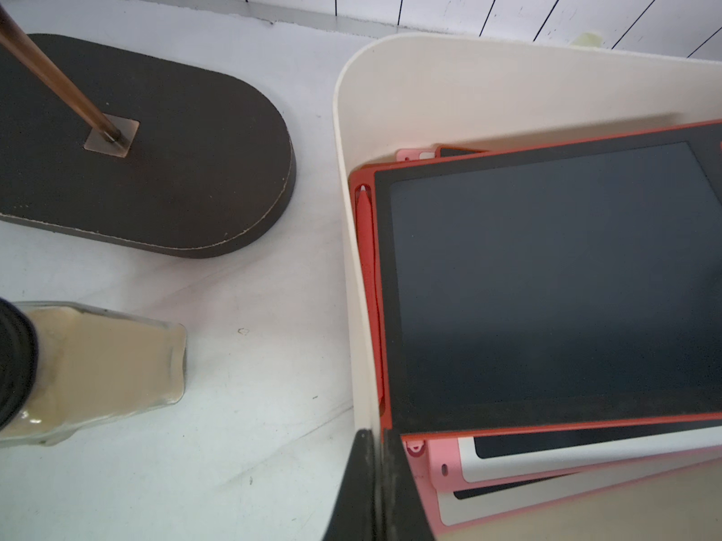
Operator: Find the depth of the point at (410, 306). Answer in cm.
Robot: approximately 14.7 centimeters
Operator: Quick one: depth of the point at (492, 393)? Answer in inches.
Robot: approximately 5.2 inches
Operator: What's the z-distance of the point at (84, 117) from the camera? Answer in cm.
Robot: approximately 17.0 centimeters
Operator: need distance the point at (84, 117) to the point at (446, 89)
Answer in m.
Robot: approximately 0.197 meters
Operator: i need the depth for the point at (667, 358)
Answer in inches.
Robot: approximately 4.8 inches
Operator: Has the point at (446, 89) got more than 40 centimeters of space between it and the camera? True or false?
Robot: false
